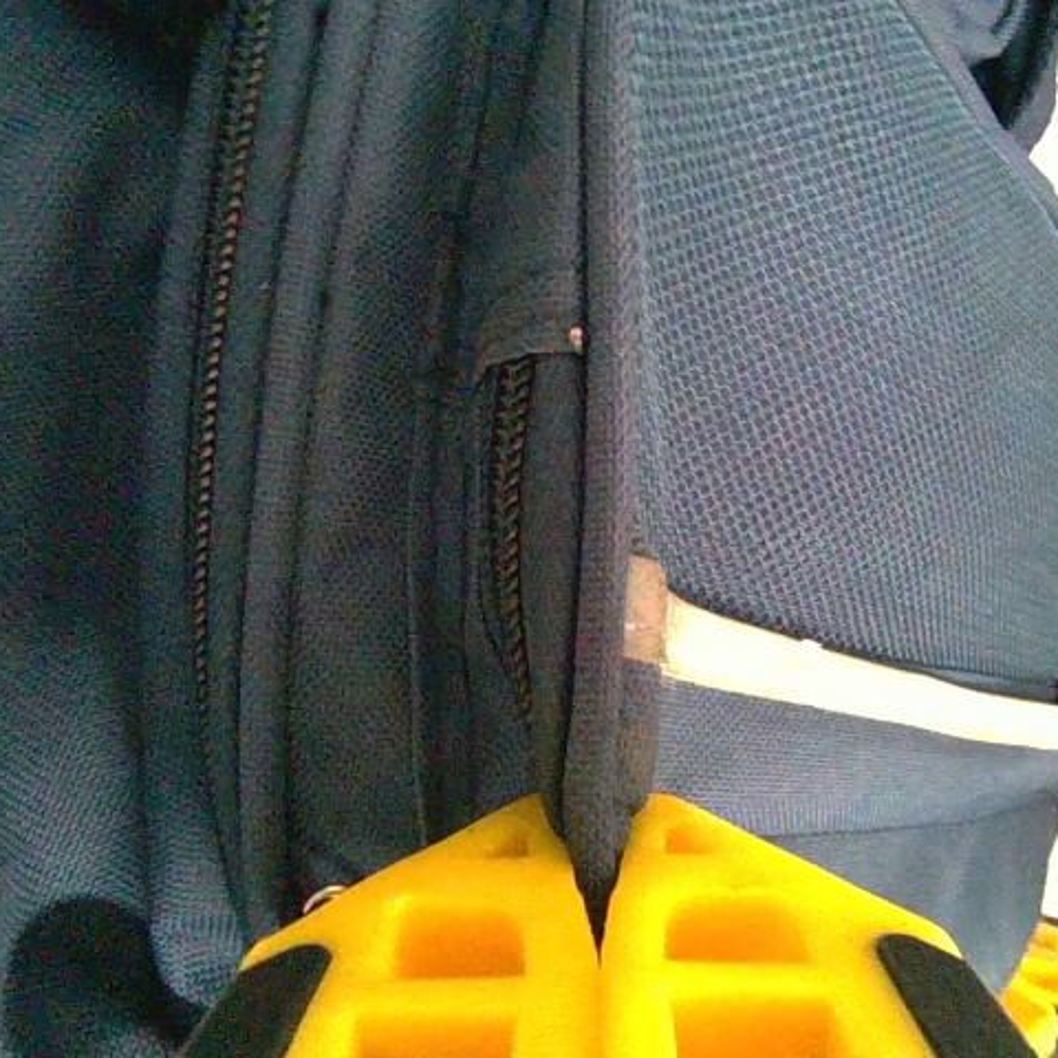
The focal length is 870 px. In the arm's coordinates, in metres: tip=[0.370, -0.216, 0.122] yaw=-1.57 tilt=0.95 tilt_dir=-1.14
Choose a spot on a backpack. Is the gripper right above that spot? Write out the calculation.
Backpack: at (439, 408)
Spot straight below the gripper: (458, 789)
Offset right in the image ~ -0.002 m
Offset up in the image ~ 0.047 m
Image right, in the arm's axes = (cos(yaw), sin(yaw)) = (cos(-1.57), sin(-1.57)) = (0.001, -1.000)
Image up, in the arm's axes = (-sin(yaw), cos(yaw)) = (1.000, 0.001)
Move = offset right * image right + offset up * image up = -0.002 * (0.001, -1.000) + 0.047 * (1.000, 0.001) = (0.047, 0.002) m
Goal = tip + move = (0.370, -0.216) + (0.047, 0.002) = (0.417, -0.214) m
Distance to move = sqrt(0.047**2 + 0.002**2) = 0.047 m
Lined up (within 0.02 m)? 0.047 >= 0.02, so no
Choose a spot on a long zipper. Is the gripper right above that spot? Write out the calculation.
Long zipper: at (512, 384)
Spot straight below the gripper: (458, 789)
Offset right in the image ~ -0.010 m (measured parallel to the ground, though from here the point appears right of the landing spot)
Offset up in the image ~ 0.049 m
Image right, in the arm's axes = (cos(yaw), sin(yaw)) = (cos(-1.57), sin(-1.57)) = (0.001, -1.000)
Image up, in the arm's axes = (-sin(yaw), cos(yaw)) = (1.000, 0.001)
Move = offset right * image right + offset up * image up = -0.010 * (0.001, -1.000) + 0.049 * (1.000, 0.001) = (0.049, 0.010) m
Goal = tip + move = (0.370, -0.216) + (0.049, 0.010) = (0.419, -0.206) m
Distance to move = sqrt(0.049**2 + 0.010**2) = 0.050 m
Lined up (within 0.02 m)? 0.050 >= 0.02, so no
